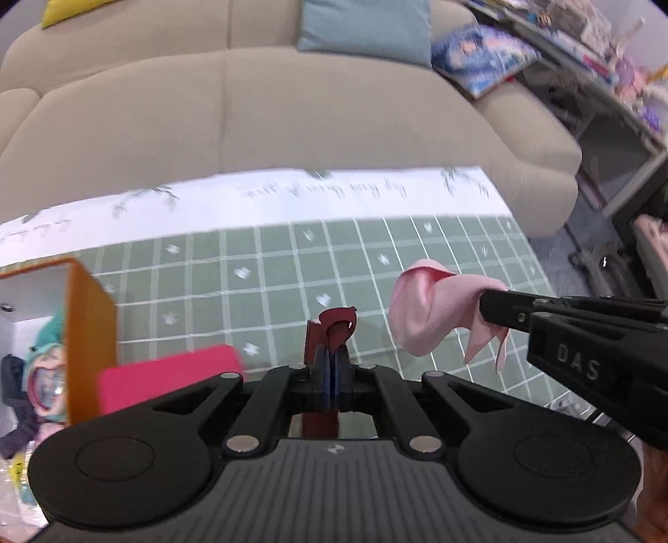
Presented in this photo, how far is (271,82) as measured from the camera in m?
0.609

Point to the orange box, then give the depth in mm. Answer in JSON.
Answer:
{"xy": [89, 326], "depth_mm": 240}

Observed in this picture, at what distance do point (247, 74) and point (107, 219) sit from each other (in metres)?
0.495

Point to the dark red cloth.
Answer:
(336,323)

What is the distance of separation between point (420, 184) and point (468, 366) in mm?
320

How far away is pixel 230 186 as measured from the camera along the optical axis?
441 mm

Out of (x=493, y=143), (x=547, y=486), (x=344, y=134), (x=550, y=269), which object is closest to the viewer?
(x=547, y=486)

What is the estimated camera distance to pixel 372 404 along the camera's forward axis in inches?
3.87

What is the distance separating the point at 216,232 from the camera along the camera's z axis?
39.6 cm

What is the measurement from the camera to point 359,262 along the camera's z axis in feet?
1.356

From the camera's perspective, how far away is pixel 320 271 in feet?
1.298

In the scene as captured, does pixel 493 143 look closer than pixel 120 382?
No

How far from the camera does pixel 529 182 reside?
686mm

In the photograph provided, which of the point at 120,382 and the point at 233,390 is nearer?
the point at 233,390

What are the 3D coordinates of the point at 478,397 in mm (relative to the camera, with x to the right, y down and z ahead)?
(42, 35, 80)

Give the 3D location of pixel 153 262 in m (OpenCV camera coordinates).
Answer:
(-0.237, -0.023, 0.356)

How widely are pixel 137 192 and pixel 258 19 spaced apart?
2.445 ft

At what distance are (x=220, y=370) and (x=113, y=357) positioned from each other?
19.0 centimetres

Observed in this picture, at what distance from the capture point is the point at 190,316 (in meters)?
0.333
